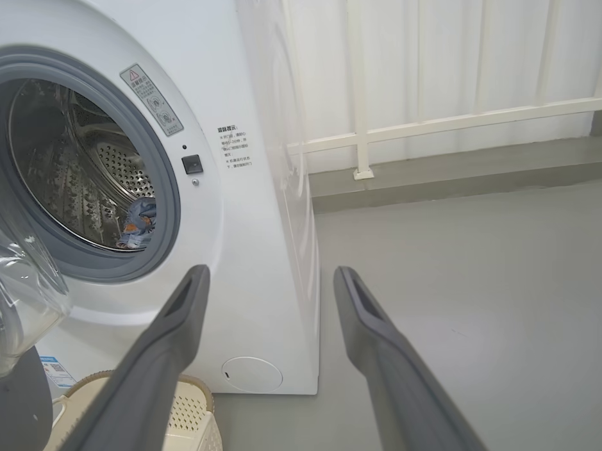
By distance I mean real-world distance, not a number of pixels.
The spot at x=320, y=73 and the spot at x=548, y=291 are 960 mm apart.
Along the camera's viewing axis, the spot at x=229, y=168 is 359 mm out.
Measured from the camera, the spot at x=549, y=161 sits behind the spot at x=254, y=420 by 624 mm.
Seen from the camera, the spot at x=548, y=291 lies at a depth of 744 mm.
The estimated depth of the spot at x=320, y=73 from the camera is 1193 mm.
The camera sees the spot at x=296, y=376 at a depth of 531 mm.
